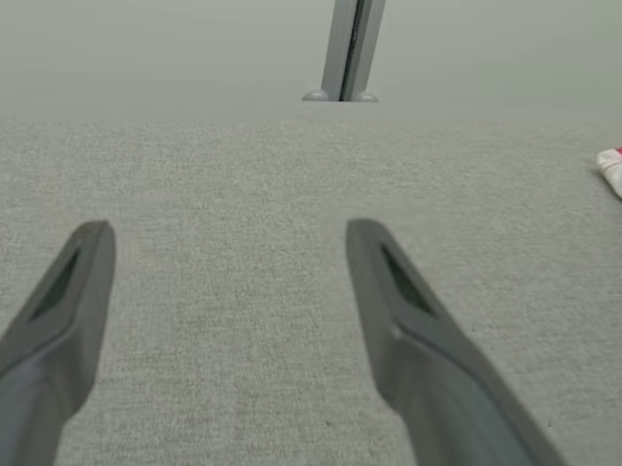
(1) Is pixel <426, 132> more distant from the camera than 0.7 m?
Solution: nope
